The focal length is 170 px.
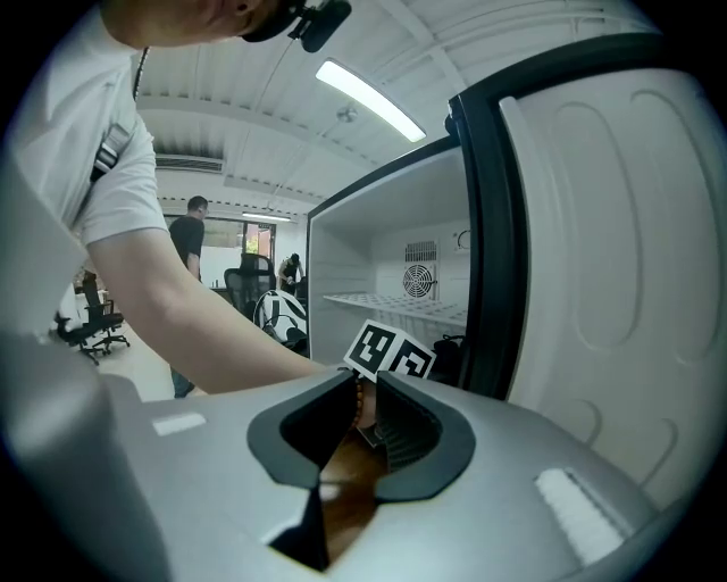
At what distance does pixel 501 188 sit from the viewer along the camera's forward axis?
3.19 inches

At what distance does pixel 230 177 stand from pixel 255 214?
139.5 cm

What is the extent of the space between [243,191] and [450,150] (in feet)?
13.903

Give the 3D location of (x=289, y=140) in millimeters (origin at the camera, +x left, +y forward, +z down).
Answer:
(1071, 1834, -2058)

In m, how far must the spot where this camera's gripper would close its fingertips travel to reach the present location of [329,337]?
0.376

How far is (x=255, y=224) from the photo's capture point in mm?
3892

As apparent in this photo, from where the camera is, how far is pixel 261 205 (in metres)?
3.739

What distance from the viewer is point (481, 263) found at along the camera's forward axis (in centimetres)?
10.2

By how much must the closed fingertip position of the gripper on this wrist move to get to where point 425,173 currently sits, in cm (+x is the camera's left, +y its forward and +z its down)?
(-8.5, 8.7, -20.3)

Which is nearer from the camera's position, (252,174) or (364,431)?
(364,431)

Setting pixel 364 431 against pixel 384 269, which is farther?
pixel 384 269

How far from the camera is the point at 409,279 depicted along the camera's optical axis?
1.424ft

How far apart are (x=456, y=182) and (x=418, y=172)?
0.190 feet

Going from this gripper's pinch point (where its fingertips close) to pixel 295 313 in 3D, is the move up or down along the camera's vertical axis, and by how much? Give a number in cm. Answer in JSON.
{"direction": "down", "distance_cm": 13.1}

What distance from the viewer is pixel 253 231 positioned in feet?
12.777

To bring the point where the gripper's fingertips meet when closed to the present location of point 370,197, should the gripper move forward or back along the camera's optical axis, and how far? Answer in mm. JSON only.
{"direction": "forward", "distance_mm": 169}

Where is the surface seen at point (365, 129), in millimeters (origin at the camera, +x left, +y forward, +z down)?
(10, 1726, -2030)

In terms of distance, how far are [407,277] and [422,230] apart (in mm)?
128

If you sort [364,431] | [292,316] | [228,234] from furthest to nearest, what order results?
[228,234] → [292,316] → [364,431]

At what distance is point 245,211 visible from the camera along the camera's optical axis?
368.6 centimetres

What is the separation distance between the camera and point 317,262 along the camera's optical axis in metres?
0.428

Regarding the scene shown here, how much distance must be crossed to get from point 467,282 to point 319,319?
0.366 m

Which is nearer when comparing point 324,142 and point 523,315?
point 523,315

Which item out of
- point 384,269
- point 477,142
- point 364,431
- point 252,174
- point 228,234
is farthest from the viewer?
point 228,234

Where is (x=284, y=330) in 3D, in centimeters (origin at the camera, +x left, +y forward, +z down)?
(52.5, 102.9, 27.3)

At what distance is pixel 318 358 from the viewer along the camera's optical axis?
0.439 m

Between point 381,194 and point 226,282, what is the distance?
4.137 feet
